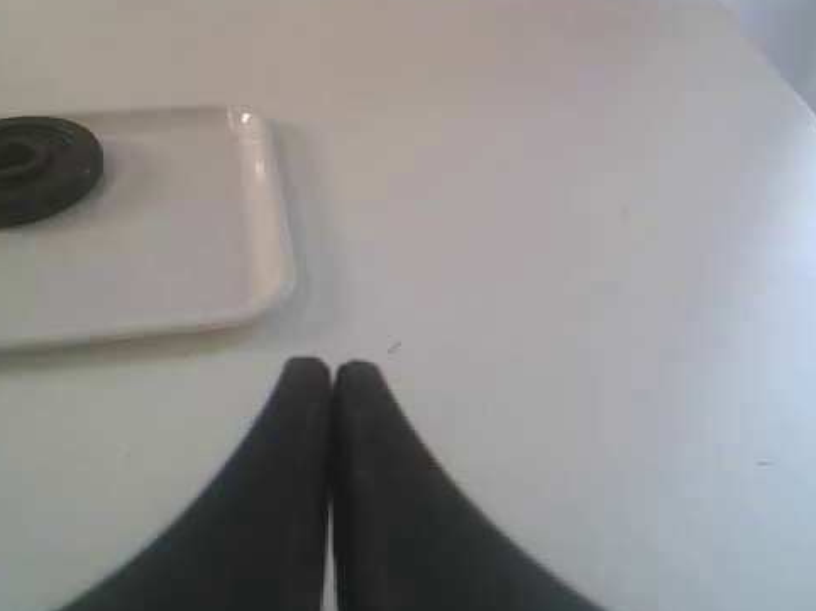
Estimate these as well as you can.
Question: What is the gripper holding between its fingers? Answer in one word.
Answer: Nothing

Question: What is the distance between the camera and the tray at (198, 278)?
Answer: Roughly 397 millimeters.

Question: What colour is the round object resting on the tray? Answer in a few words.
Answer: Black

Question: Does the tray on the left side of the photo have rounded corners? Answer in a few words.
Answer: Yes, it does

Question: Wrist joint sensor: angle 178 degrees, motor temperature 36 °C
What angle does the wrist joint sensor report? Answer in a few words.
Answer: 178 degrees

